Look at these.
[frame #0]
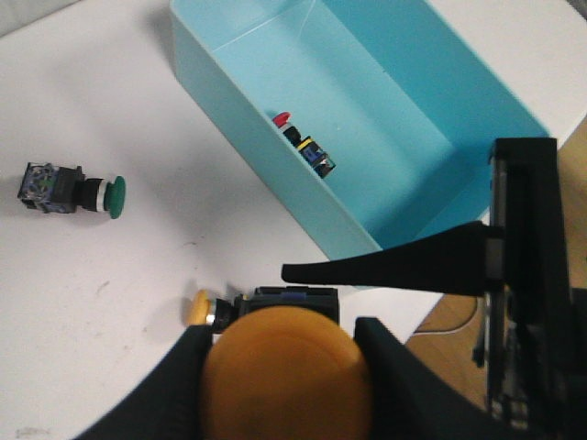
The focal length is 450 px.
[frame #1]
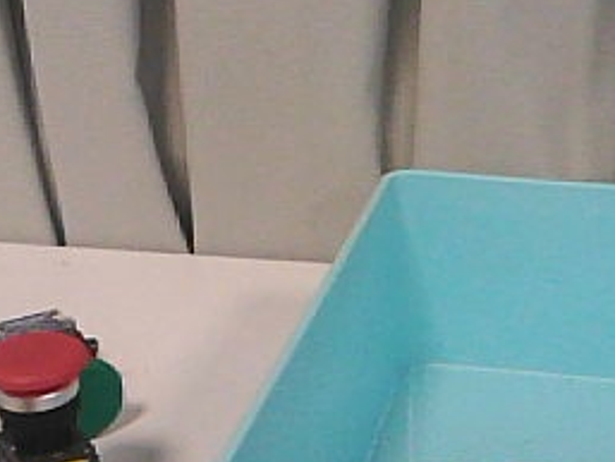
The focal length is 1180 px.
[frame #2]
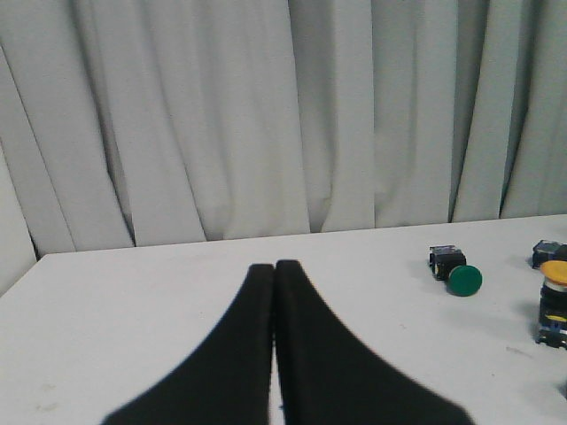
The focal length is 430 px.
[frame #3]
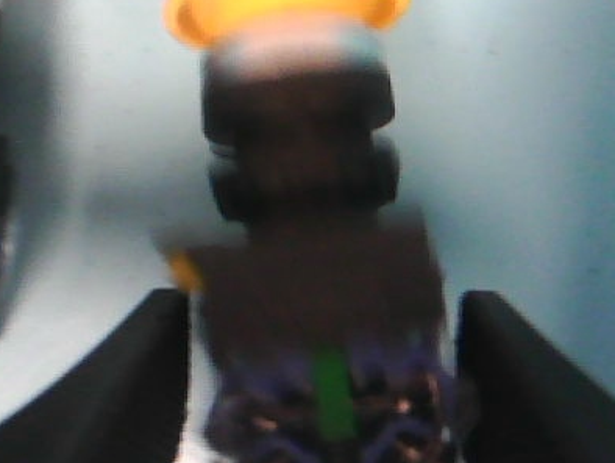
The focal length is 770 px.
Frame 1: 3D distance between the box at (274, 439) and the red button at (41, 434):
0.117 metres.
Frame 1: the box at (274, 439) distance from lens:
0.375 metres.
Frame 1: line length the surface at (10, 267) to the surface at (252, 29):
0.202 metres.
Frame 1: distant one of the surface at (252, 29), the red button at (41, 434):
The surface at (252, 29).
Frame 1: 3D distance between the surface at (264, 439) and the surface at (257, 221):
0.341 metres.
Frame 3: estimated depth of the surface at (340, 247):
0.102 metres.
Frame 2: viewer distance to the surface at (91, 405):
0.415 metres.
